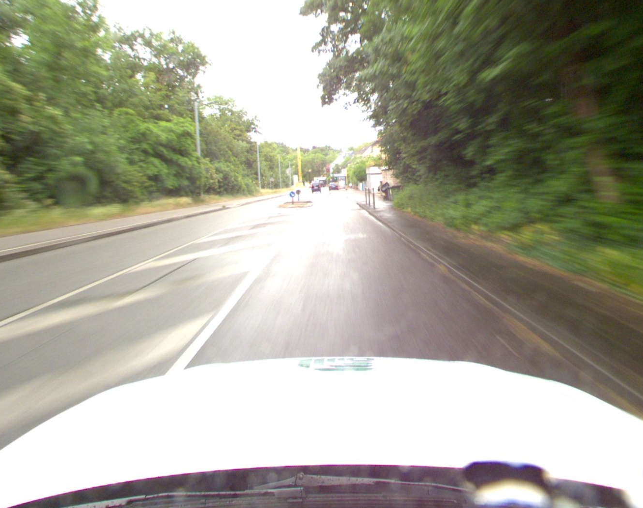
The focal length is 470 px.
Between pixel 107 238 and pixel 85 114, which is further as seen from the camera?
pixel 85 114

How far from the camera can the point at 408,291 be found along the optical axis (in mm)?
6818

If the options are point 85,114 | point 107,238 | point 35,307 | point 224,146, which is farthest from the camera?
point 224,146

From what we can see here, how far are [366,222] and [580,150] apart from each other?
10.7 m

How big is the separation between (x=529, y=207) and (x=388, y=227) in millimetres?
6794

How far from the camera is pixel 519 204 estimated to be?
30.4 ft

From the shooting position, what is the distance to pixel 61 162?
2012 centimetres

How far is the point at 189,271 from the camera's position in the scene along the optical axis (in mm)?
8530

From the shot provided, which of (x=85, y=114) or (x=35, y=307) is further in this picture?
(x=85, y=114)

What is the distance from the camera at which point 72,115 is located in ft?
74.9

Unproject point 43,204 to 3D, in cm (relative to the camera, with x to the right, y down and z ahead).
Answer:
(-1127, -202, 1913)

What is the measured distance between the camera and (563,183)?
7.46 m

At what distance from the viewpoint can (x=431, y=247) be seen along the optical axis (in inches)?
388

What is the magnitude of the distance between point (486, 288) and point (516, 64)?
323 centimetres

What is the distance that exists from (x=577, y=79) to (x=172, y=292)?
6735 mm

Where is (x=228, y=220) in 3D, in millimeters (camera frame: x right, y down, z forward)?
(-3939, -1451, 20039)

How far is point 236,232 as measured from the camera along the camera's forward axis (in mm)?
15086

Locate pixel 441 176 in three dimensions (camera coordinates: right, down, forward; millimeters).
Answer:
(4432, -2846, 16896)

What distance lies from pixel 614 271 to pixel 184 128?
33110 millimetres

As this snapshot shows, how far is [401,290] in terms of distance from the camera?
22.3 feet

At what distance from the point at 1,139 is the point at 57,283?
48.1ft

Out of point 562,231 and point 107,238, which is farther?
point 107,238

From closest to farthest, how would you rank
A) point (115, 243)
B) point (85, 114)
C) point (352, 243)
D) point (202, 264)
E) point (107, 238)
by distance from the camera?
point (202, 264), point (352, 243), point (115, 243), point (107, 238), point (85, 114)
